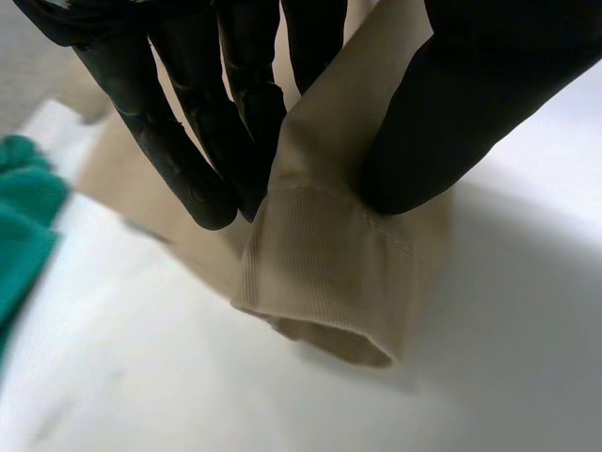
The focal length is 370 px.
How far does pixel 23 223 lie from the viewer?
275mm

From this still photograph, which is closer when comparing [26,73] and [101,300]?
[101,300]

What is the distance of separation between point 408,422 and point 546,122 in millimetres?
129

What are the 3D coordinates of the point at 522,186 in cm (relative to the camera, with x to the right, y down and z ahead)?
(8.5, -1.6, 14.1)

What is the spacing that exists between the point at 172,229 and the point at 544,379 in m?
0.186

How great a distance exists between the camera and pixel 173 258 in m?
0.198

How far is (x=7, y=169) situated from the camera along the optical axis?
0.351m

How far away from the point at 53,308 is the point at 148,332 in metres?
0.109

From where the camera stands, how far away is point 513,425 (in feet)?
0.350

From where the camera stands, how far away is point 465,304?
12.8 cm

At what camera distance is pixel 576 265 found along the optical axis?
12.3 centimetres

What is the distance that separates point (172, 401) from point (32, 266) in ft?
0.620

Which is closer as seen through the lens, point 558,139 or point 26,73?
point 558,139

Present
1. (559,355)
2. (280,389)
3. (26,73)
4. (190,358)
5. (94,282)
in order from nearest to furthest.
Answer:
(559,355) < (280,389) < (190,358) < (94,282) < (26,73)

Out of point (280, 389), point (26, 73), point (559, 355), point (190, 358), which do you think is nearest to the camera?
point (559, 355)

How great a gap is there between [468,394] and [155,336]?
138mm

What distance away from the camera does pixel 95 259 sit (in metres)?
0.244

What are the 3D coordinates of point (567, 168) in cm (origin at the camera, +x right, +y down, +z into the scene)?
(10.1, -2.3, 13.9)

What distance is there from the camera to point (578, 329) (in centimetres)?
11.4

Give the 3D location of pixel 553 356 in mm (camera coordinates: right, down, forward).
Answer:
(78, 39, 113)

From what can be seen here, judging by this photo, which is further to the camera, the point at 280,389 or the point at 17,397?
the point at 17,397

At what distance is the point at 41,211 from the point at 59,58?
0.421 metres

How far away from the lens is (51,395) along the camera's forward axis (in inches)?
7.87
